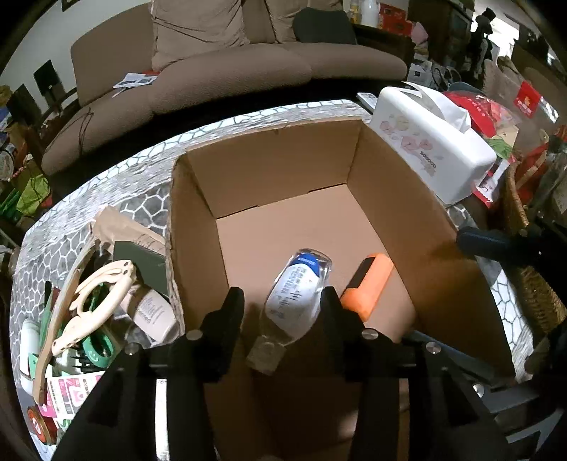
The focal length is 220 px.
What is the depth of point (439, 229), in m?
0.13
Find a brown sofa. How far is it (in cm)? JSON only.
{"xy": [213, 70], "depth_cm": 59.5}
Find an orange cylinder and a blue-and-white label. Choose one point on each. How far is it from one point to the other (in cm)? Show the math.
Orange cylinder: at (369, 287), depth ≈ 15.5 cm
Blue-and-white label: at (297, 294), depth ≈ 15.6 cm
Difference in the image plane ≈ 5.5 cm
Depth difference = 15.6 - 15.5 = 0.1 cm
Distance = √(difference in the image plane² + depth difference²) = √(5.5² + 0.1²) = 5.5 cm
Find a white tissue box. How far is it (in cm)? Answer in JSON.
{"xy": [429, 153], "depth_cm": 19.8}
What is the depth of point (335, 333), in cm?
8.1
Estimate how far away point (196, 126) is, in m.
0.72
